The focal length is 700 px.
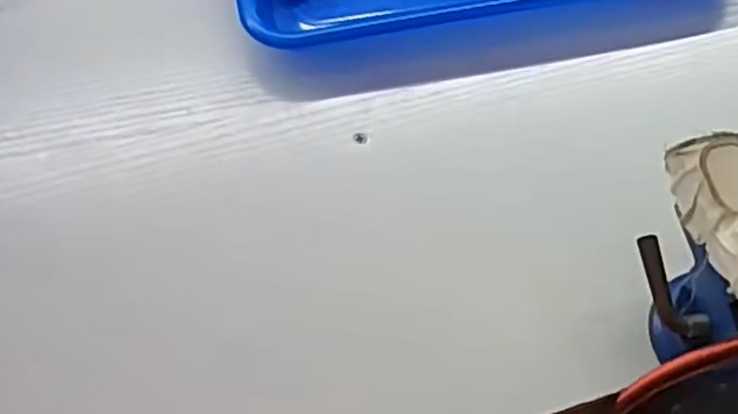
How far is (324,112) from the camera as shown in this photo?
40.4 cm

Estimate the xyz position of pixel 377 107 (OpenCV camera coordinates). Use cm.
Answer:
(0.6, -5.9, 40.6)

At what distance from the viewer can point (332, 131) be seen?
1.303 feet

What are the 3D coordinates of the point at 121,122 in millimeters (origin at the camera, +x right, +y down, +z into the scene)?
(-139, -49, 402)

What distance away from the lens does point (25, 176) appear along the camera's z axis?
14.96 inches

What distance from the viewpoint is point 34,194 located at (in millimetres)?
383

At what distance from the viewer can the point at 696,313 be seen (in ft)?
1.05

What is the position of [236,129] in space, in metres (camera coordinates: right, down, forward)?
(-0.075, -0.045, 0.403)

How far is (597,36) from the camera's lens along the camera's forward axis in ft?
1.53

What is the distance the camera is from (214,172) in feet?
1.30

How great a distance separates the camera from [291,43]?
40.8cm

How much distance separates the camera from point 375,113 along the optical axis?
0.40 metres
